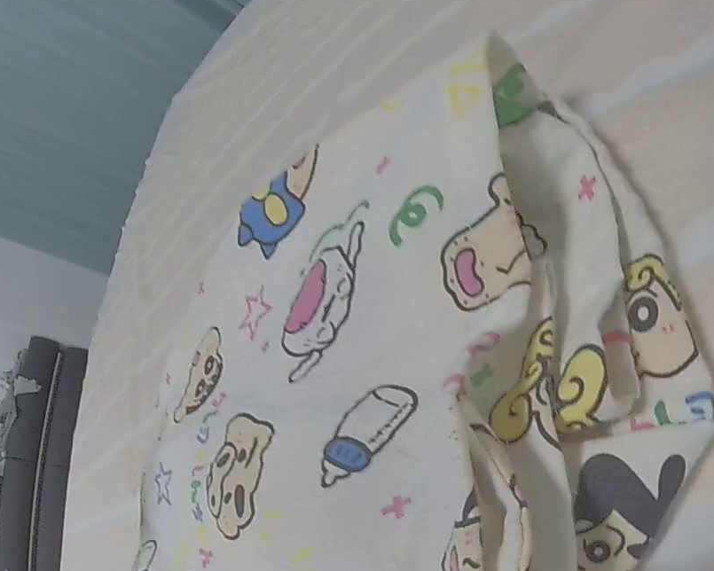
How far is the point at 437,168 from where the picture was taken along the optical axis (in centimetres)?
14.2

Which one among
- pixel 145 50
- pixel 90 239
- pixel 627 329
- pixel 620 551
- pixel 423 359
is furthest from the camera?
pixel 90 239

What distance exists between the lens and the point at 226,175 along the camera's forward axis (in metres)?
0.506

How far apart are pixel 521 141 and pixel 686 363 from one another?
0.276ft

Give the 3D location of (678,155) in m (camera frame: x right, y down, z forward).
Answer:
(0.097, -0.047, 0.126)

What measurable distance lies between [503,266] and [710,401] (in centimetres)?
6.2

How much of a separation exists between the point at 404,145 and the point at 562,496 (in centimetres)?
11.9

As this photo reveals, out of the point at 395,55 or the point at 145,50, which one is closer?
the point at 395,55

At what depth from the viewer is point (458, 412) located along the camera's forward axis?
100 mm

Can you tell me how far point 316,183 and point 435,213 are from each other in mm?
66

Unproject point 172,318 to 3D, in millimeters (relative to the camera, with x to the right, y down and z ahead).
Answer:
(-185, 27, 466)

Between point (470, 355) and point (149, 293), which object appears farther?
point (149, 293)

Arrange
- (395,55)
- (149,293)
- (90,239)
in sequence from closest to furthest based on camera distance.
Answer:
(395,55)
(149,293)
(90,239)

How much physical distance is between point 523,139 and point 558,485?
105 mm

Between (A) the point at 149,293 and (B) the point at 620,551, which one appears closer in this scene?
(B) the point at 620,551

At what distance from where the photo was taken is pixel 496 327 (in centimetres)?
11.2

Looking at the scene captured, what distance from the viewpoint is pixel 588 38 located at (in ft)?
0.591

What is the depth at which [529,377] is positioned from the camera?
0.342 feet

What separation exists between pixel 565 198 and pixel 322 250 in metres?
0.088

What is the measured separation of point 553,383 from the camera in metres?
0.103

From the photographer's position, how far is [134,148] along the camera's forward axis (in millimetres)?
1901

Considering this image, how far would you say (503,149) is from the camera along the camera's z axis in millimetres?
140

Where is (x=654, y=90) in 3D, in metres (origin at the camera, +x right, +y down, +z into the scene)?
(0.100, -0.077, 0.144)
